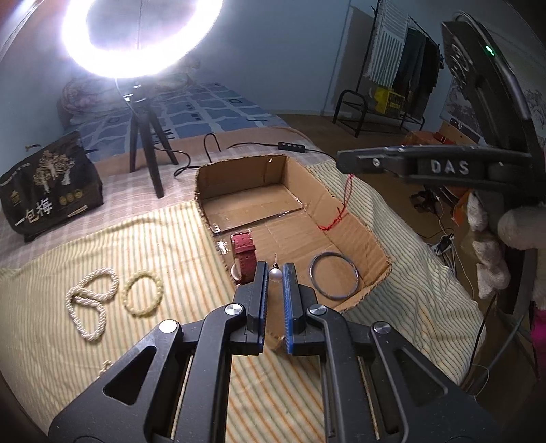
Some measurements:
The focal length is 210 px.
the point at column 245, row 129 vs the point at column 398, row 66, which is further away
the point at column 398, row 66

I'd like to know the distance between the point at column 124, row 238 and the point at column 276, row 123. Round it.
63 centimetres

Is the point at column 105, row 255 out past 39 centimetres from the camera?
no

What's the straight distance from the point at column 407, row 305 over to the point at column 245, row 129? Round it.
59 centimetres

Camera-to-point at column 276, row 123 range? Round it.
71 centimetres

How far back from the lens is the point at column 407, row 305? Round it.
24 centimetres

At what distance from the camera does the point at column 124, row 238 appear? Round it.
26 centimetres

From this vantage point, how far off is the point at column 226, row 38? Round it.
113 centimetres

